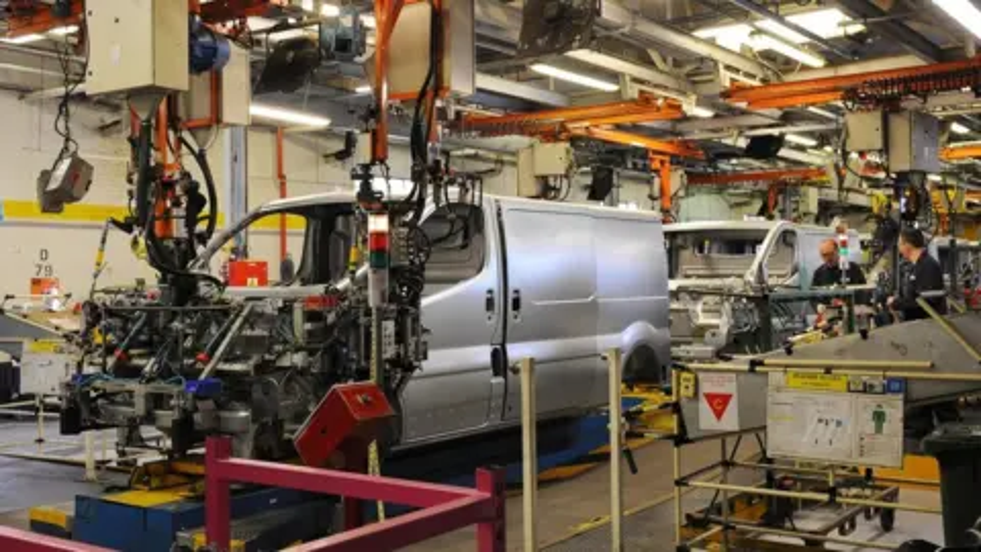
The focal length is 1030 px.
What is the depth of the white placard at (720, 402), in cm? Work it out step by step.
Edge pixels: (718, 372), (718, 432)
Actual size ≈ 27.5 cm
Apparent size = 432 − 372 = 60 px
Distance from the camera = focal length × actual size ÷ apparent size = 1030 × 27.5 ÷ 60 = 472.1 cm
